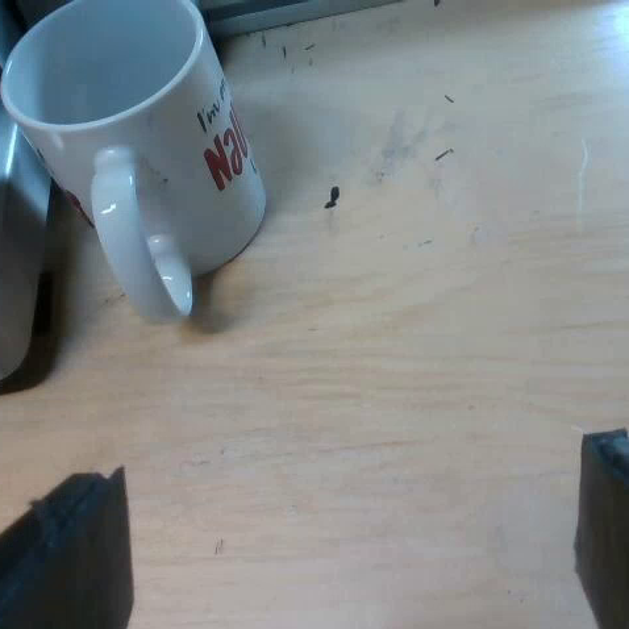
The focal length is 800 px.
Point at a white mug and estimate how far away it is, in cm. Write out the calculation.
Location: (115, 86)
Endpoints: (71, 194), (229, 92)
Span in pixels = sqrt((229 - 71)^2 + (194 - 92)^2) = 188 px
Physical span: about 7.4 cm
Distance from the camera = focal length * physical span / span in pixels = 800 * 7.4 / 188 = 31.5 cm
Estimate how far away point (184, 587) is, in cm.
28.6
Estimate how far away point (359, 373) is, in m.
0.320
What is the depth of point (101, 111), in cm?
35.0
